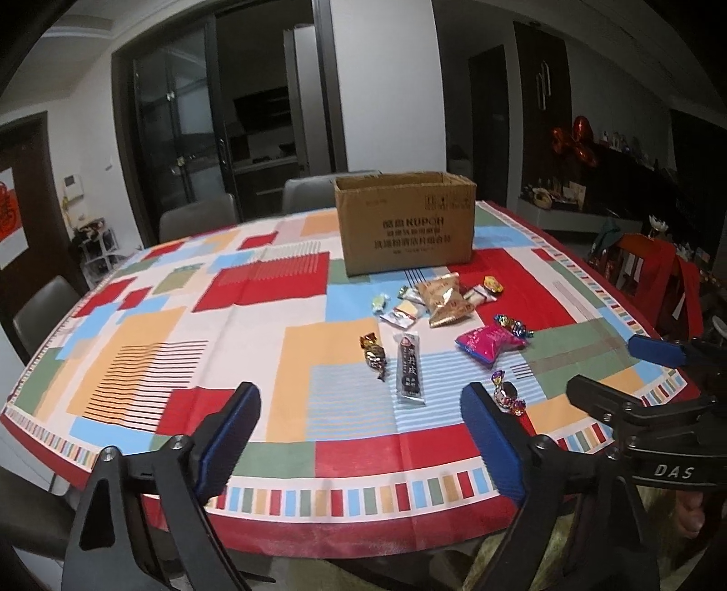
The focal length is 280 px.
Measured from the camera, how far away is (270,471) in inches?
8.46

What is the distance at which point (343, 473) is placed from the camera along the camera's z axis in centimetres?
21.2

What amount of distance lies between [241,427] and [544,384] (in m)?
0.31

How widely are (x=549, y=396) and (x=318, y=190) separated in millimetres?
921

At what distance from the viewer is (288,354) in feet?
1.12

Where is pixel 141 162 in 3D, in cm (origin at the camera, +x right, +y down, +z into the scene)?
(-157.6, -106.0, 133.5)

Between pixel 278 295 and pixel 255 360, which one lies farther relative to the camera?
pixel 278 295

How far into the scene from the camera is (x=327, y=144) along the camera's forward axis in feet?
4.82

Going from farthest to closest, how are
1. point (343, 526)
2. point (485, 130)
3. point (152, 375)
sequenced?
point (485, 130) > point (152, 375) > point (343, 526)

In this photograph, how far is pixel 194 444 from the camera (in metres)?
0.07

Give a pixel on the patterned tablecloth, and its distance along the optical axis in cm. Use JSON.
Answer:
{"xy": [151, 336], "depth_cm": 39.5}

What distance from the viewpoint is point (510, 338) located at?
0.30 meters

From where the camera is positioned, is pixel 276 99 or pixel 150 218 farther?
pixel 276 99

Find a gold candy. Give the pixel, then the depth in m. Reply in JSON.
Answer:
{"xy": [374, 357], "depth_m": 0.307}

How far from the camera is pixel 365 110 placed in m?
1.28

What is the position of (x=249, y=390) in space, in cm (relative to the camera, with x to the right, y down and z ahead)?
(-4.3, 3.1, 10.0)

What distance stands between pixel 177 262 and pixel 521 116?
291.6cm

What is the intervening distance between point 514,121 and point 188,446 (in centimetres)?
316.6

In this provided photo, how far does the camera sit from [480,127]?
9.046 feet

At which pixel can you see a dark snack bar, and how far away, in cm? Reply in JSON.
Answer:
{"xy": [410, 369], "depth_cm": 28.4}
